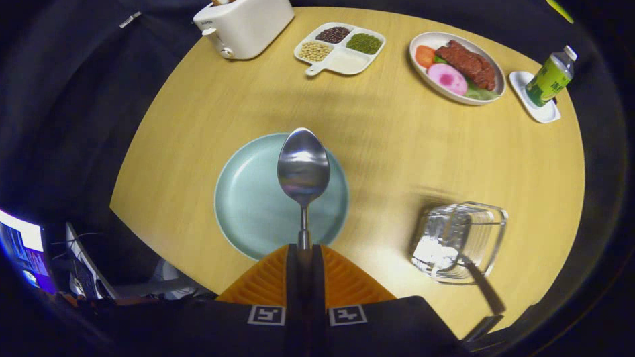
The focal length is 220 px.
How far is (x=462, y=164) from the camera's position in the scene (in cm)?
28.2

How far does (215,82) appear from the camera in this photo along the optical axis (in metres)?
0.418

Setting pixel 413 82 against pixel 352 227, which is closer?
pixel 352 227

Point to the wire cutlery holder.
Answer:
[460,241]

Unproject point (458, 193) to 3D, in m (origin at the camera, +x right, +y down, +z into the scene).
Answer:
(0.206, 0.029, 0.274)

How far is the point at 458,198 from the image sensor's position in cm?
27.2

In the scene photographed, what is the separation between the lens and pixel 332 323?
0.204 ft

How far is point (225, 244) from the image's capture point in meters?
0.323

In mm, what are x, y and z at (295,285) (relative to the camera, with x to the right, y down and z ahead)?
(-10, 60, 94)

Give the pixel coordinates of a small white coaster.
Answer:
[542, 115]

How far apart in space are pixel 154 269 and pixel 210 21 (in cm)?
159.5

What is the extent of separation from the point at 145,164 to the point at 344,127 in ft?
1.500

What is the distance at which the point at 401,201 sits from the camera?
291 mm

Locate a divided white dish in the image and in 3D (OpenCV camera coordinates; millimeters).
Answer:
(341,49), at (50, -287, 358)

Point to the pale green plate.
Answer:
[248,200]

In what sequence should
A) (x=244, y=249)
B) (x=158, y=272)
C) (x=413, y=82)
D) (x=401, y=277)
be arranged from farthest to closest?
1. (x=158, y=272)
2. (x=413, y=82)
3. (x=244, y=249)
4. (x=401, y=277)

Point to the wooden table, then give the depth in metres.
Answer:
(382, 133), 0.320 metres

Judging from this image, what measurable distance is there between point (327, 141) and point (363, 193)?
10.6 cm

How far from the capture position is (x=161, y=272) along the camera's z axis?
108.4 centimetres

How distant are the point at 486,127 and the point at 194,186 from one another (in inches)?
20.94

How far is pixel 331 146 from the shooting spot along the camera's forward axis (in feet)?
1.082

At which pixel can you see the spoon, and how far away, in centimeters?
(303, 169), 15.5 centimeters

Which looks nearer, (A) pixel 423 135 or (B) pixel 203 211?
(A) pixel 423 135
